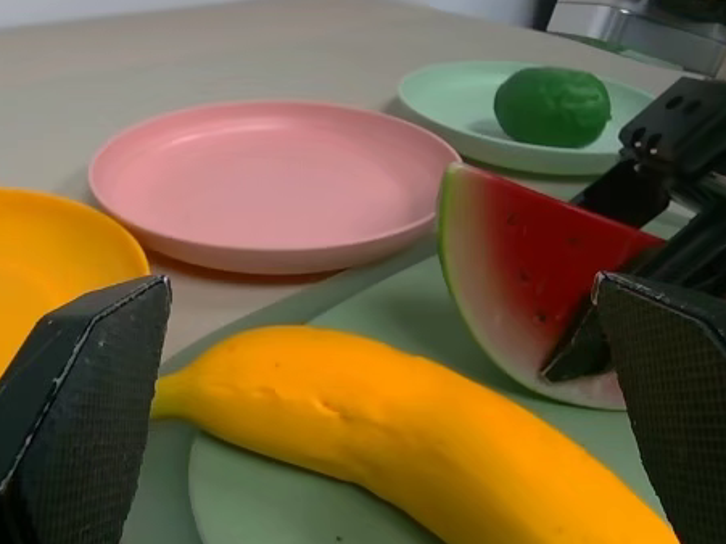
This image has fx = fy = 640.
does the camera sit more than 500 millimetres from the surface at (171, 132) no
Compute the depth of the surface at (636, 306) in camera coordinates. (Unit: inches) around 3.6 inches
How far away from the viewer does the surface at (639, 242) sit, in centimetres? around 20.4 centimetres
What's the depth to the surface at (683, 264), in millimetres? around 187 millimetres
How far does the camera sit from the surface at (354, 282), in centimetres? around 27.8 centimetres
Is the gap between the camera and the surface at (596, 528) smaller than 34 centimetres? yes
